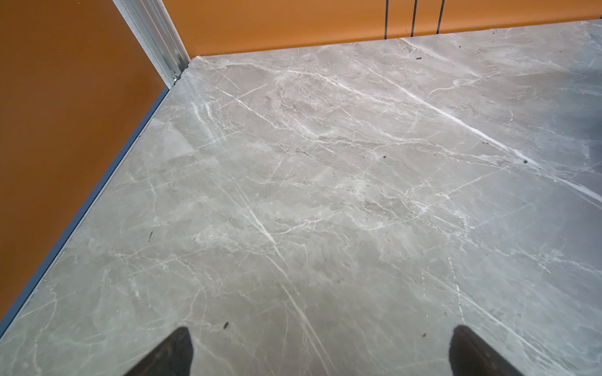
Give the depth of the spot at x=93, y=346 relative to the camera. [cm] 19.3 cm
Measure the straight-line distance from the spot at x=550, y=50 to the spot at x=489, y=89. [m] 0.103 m
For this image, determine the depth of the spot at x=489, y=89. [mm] 260 mm
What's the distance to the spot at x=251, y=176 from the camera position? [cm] 25.6 cm
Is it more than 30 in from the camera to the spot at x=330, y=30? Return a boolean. false
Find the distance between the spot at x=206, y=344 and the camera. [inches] 7.0 in
